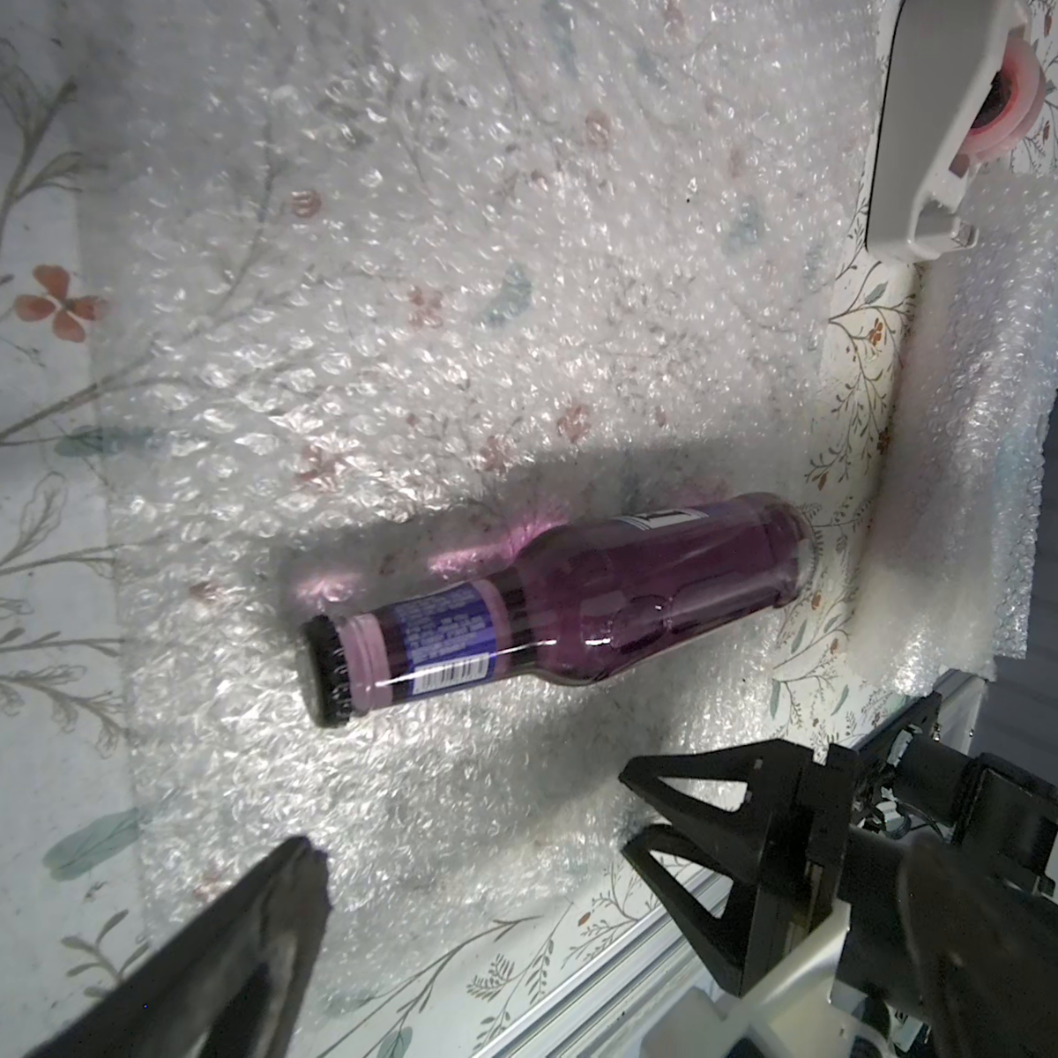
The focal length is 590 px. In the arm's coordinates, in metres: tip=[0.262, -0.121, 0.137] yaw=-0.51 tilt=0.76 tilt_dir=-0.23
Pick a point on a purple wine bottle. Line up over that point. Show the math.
Purple wine bottle: pixel (567, 594)
Spot straight below the gripper: (386, 660)
Gap right in the picture: about 0.056 m
Gap up in the picture: about 0.004 m
Picture right, in the arm's axes = (cos(yaw), sin(yaw)) = (cos(-0.51), sin(-0.51)) = (0.873, -0.488)
Picture up, in the arm's axes = (-sin(yaw), cos(yaw)) = (0.488, 0.873)
Move = gap right * picture right + gap up * picture up = 0.056 * (0.873, -0.488) + 0.004 * (0.488, 0.873) = (0.051, -0.024) m
Goal = tip + move = (0.262, -0.121) + (0.051, -0.024) = (0.313, -0.145) m
Distance to move = sqrt(0.051^2 + (-0.024)^2) = 0.056 m
Lined up to begin with (within 0.02 m)? 0.056 >= 0.02, so no
